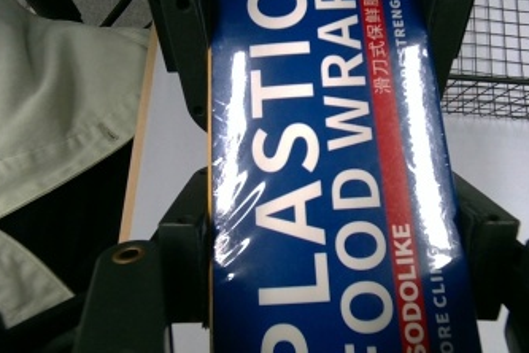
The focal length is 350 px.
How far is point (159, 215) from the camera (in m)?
0.268
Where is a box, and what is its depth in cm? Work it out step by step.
Location: (340, 277)
Edges: (212, 162), (447, 162)
Apparent size = 447 − 212 = 235 px
Physical size ≈ 4.4 cm
Distance = focal length × physical size ÷ apparent size = 350 × 4.4 ÷ 235 = 6.6 cm
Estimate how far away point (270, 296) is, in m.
0.059
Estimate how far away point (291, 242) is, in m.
0.061
